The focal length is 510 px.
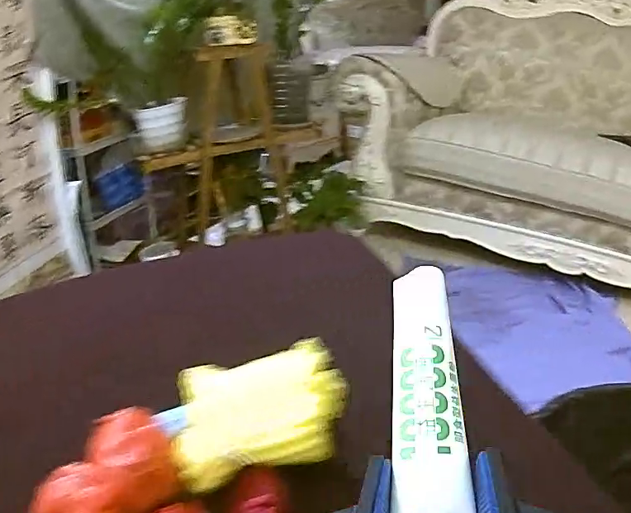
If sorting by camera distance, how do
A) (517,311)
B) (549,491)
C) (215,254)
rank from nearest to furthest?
(549,491) → (215,254) → (517,311)

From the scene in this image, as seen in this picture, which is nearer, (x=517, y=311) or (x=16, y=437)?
(x=16, y=437)

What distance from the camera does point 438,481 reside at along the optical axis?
0.329 feet

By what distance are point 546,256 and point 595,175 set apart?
33.2 cm

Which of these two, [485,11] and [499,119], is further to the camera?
[485,11]

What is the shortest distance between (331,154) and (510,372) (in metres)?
2.03

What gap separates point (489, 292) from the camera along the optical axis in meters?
1.54

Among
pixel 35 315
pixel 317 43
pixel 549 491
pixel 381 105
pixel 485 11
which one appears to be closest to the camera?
pixel 549 491

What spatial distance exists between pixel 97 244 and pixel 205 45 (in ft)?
2.33

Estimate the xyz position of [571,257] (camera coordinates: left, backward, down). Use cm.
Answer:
(-83.1, -151.6, -1.7)

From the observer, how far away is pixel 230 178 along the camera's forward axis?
157.3cm

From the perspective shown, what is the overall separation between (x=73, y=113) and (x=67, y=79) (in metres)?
0.17

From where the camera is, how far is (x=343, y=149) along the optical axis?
117.50 inches

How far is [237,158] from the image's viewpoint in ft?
5.14

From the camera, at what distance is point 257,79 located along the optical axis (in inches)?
56.27

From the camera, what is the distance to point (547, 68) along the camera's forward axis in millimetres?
1890

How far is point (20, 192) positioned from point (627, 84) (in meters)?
2.13

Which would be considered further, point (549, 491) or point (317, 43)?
point (317, 43)

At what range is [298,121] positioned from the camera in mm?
1566

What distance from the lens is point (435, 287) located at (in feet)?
0.52

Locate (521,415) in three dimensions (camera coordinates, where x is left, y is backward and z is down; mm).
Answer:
(-109, -245, 85)

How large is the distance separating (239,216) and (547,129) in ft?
3.64

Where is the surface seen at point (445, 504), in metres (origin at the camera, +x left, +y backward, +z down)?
(-0.026, -0.095, 0.052)
